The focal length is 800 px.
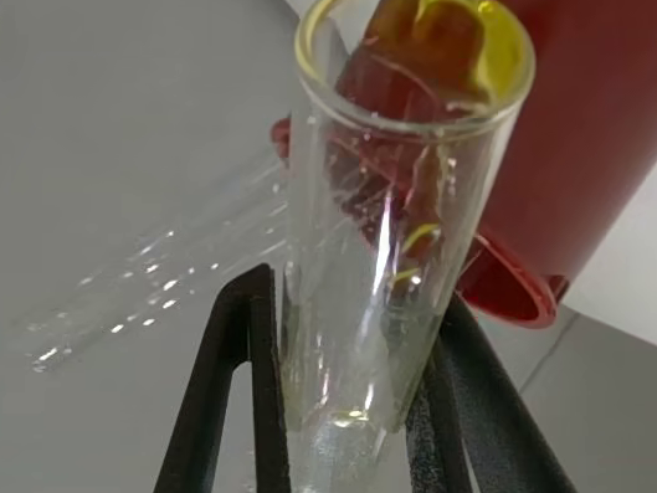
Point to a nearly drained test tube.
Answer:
(390, 216)

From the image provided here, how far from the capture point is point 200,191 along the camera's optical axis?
396 millimetres

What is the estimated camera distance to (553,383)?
587 mm

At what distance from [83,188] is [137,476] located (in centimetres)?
15.9

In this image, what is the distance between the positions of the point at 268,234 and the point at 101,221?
92 mm

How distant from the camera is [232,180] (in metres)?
0.404

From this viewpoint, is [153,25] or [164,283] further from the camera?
[164,283]

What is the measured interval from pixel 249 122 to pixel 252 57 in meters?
0.031

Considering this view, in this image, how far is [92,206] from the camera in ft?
1.208

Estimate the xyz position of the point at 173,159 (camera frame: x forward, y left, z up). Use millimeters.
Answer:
(384, 75, 41)

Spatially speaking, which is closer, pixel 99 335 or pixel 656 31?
pixel 656 31

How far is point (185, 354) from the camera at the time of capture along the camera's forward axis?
41.4 centimetres

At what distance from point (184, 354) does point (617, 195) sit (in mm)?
276

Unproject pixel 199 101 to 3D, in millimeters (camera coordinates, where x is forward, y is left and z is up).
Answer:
(384, 62, 68)

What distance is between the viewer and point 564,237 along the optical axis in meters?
0.176

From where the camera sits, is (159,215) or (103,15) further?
(159,215)

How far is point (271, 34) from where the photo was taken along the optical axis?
395 mm

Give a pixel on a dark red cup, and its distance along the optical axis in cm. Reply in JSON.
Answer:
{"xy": [604, 67], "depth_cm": 17.5}

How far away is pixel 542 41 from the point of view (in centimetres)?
17.4
